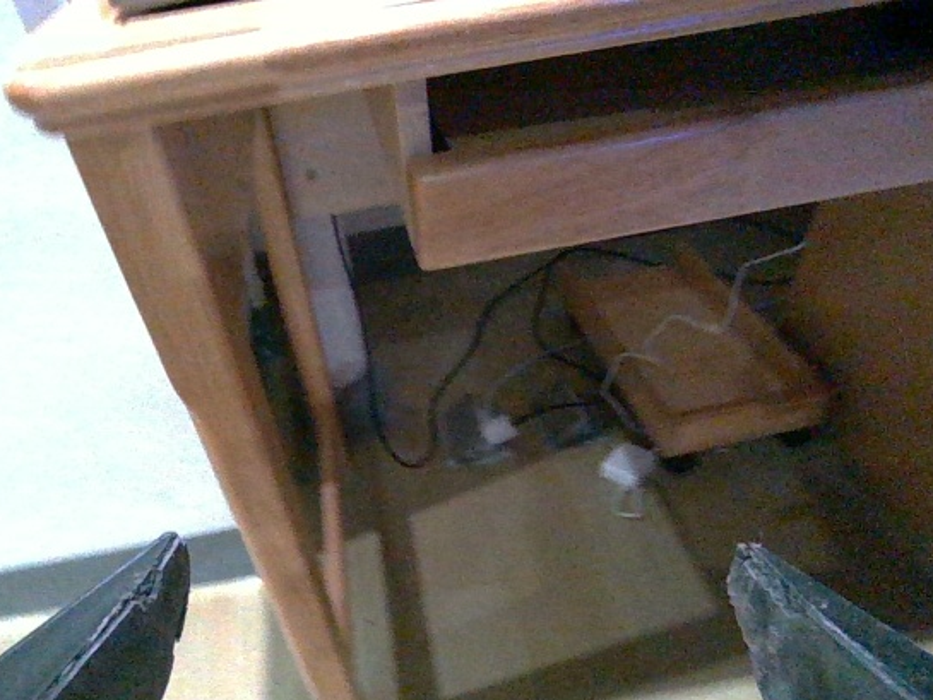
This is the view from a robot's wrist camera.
**Question:** how much further forward from the fingertips to the desk leg at column 187, row 291
Report lengths in mm. Reply in plain English.
**Answer:** The desk leg at column 187, row 291: 202 mm.

**Question:** What's the planar correction from the current tool axis to the drawer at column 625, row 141, in mm? Reply in plain English.
**Answer:** Go 76 mm to the right and 33 mm up.

**Question:** need to line the fingers up with the desk leg at column 187, row 291, which way, left or right? Reply in plain English.
**Answer:** The answer is left.

